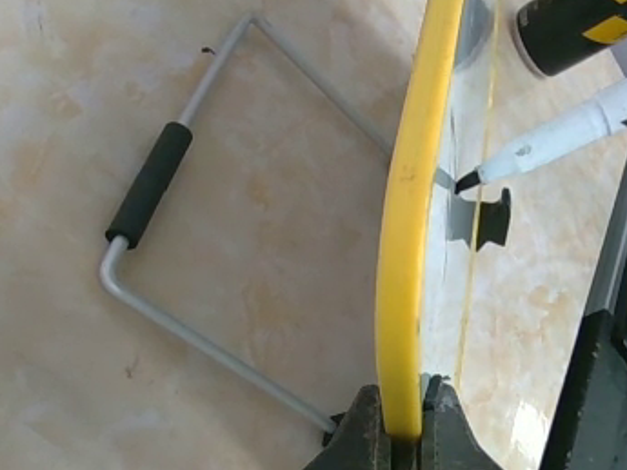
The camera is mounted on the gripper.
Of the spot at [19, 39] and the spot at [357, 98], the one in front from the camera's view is the spot at [19, 39].
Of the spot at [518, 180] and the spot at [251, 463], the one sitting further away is the spot at [518, 180].
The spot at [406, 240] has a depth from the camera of 98mm.
